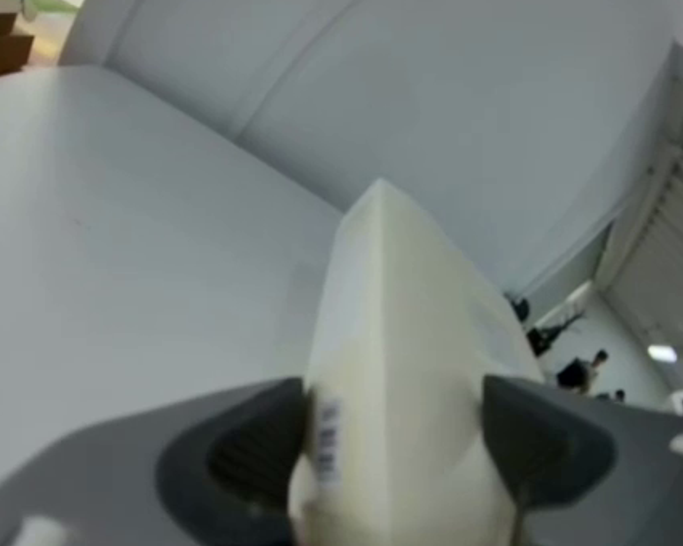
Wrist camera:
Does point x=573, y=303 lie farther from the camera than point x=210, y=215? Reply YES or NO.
YES

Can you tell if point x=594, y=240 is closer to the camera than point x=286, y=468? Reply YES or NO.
NO

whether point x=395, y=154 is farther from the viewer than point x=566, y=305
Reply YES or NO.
NO

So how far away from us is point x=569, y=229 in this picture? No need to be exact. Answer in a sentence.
The camera sees point x=569, y=229 at a depth of 101 centimeters.

